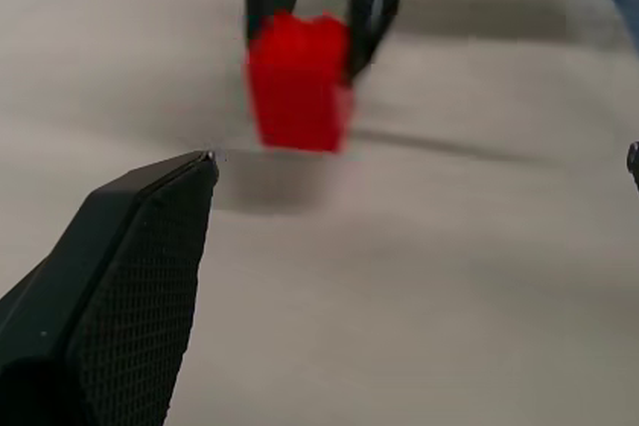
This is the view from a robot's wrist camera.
Question: Quick check: the red cube wider than 2 centimeters? Yes or no?
Answer: yes

Question: In the real world, how long is the red cube?
Answer: 4.9 centimeters

